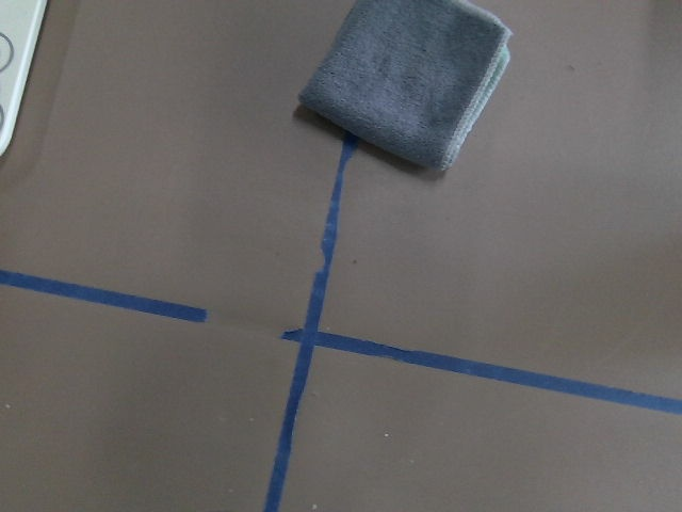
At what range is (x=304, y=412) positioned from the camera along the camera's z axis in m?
0.334

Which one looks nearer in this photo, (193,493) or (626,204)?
(193,493)

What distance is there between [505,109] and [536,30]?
2.77 inches

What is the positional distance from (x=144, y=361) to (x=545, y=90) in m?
0.351

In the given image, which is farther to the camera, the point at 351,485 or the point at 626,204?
the point at 626,204

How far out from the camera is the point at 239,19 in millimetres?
372

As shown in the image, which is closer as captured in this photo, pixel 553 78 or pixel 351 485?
pixel 351 485

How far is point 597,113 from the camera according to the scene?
14.59 inches

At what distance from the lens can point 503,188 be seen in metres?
0.360

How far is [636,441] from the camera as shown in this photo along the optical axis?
33.8 cm

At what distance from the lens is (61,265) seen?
343 mm

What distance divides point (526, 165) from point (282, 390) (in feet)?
0.782

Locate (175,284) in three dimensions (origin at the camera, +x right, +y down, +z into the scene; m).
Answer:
(-0.116, 0.021, 0.343)

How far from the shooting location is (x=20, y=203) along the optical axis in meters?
0.348

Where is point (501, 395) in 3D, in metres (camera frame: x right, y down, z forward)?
(0.109, 0.097, 0.339)

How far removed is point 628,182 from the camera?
0.364 metres

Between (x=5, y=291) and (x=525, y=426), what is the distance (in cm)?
36.9

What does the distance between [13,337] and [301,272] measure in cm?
20.1

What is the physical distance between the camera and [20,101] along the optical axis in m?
0.357

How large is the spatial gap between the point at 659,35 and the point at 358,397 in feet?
1.180

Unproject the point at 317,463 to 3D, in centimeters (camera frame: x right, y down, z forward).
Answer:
(-1.7, 14.0, 32.9)
